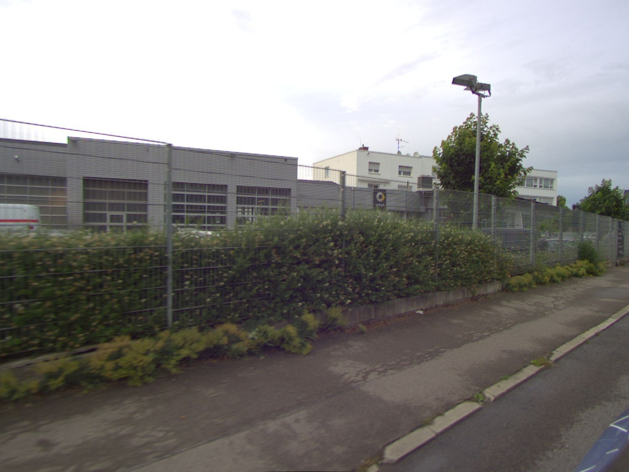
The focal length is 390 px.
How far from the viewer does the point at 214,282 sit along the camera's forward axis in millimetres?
4357

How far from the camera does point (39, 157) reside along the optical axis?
24.9 metres

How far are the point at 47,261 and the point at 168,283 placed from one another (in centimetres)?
106

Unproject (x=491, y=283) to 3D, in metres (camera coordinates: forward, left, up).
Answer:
(8.69, -3.91, -1.02)

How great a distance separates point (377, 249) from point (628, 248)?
20.3 meters

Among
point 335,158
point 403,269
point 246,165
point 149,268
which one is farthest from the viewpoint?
point 335,158

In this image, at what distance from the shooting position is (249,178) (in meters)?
28.2

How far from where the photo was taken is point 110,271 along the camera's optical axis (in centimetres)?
364

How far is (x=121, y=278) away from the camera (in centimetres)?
371

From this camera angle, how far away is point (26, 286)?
3.20 meters

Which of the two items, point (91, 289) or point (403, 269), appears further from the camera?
point (403, 269)

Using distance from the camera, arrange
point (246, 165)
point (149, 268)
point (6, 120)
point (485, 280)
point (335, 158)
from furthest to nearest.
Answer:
1. point (335, 158)
2. point (246, 165)
3. point (485, 280)
4. point (149, 268)
5. point (6, 120)

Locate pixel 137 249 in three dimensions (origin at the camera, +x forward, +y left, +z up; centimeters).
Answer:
(382, 174, -12)

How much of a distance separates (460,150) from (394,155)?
1472 inches

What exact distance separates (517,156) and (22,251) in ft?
43.0

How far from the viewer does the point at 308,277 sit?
16.8ft

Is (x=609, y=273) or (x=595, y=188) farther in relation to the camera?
(x=595, y=188)

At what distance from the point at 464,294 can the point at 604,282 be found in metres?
6.30

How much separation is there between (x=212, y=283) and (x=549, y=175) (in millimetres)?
69820

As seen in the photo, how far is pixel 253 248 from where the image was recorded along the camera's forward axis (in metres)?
4.71

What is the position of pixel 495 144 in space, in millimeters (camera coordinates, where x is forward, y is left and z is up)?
(12493, -5753, 2787)

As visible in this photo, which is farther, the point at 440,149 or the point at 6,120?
the point at 440,149

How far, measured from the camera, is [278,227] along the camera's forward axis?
499 cm
